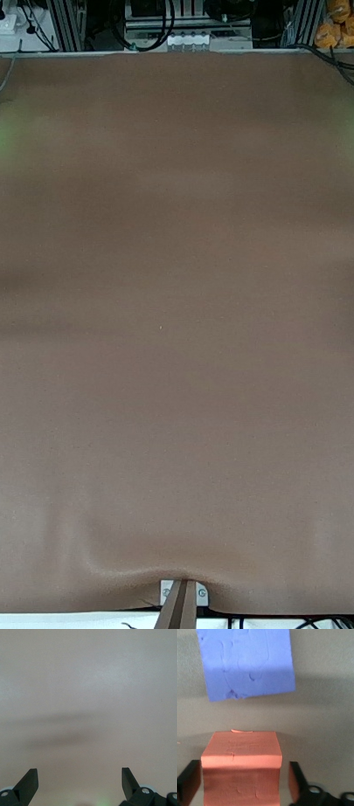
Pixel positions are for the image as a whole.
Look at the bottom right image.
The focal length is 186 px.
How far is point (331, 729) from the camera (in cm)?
19.7
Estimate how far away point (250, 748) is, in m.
0.152
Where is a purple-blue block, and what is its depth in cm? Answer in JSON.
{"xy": [245, 650], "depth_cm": 12.4}
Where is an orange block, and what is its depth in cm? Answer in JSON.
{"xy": [241, 753], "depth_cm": 14.2}
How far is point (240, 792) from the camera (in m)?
0.142
